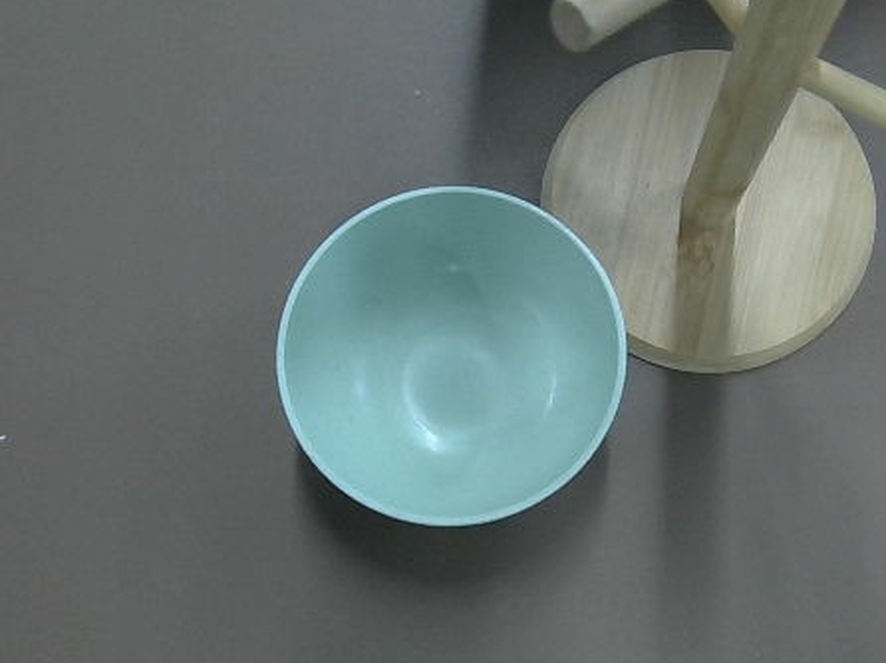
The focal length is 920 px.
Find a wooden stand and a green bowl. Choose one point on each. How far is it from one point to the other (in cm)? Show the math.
Wooden stand: pixel (710, 179), depth ≈ 35.7 cm
Green bowl: pixel (449, 350), depth ≈ 39.9 cm
Offset across the image ≈ 12.3 cm
Depth offset = 39.9 − 35.7 = 4.2 cm
Total distance = √(offset across the image² + depth offset²) = √(12.3² + 4.2²) = 13.0 cm
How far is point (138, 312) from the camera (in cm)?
41.3
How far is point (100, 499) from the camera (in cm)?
39.9
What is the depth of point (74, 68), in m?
0.43
